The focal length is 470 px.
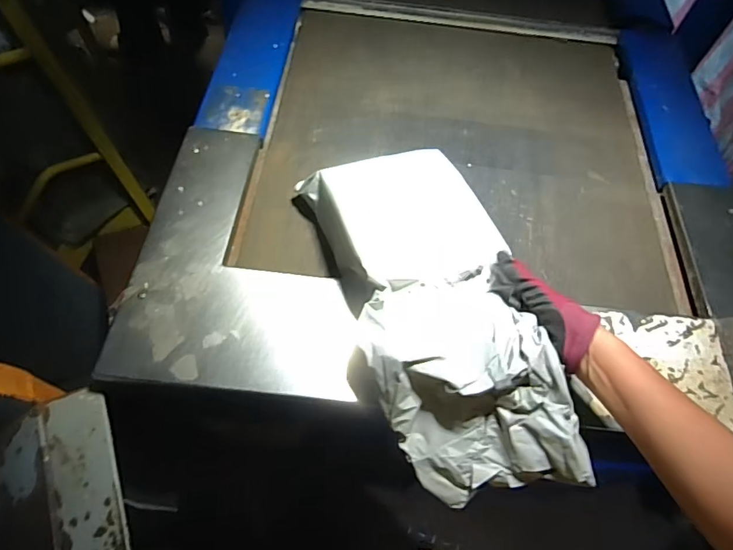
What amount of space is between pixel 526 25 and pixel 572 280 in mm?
590

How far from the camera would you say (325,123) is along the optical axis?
774mm

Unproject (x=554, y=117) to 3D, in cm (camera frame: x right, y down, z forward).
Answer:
(33.0, -27.5, 81.2)

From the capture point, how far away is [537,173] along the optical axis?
2.437 feet

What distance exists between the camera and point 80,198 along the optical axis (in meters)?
1.482

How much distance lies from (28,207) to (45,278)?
9.90 inches

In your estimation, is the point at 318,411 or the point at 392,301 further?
the point at 318,411

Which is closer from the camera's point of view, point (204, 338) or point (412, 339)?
point (412, 339)

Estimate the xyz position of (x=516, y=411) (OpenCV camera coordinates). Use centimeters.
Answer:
(15.0, 13.6, 46.3)

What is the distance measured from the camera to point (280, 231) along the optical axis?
2.184 ft

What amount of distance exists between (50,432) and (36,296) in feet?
3.975

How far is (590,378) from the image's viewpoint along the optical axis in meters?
0.452

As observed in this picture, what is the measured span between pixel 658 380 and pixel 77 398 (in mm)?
607

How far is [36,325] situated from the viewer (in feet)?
4.969

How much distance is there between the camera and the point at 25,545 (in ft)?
1.574

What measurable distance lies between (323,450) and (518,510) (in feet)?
1.718

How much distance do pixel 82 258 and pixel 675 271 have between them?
1636 millimetres

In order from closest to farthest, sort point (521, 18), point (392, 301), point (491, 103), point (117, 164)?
point (392, 301) → point (491, 103) → point (521, 18) → point (117, 164)

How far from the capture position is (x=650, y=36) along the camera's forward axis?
35.86 inches

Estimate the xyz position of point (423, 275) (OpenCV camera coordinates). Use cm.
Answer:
(6.4, 0.0, 51.8)

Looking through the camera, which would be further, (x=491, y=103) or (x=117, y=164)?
(x=117, y=164)

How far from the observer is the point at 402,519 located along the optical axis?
1253mm

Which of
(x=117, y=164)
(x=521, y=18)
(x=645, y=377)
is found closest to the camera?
(x=645, y=377)
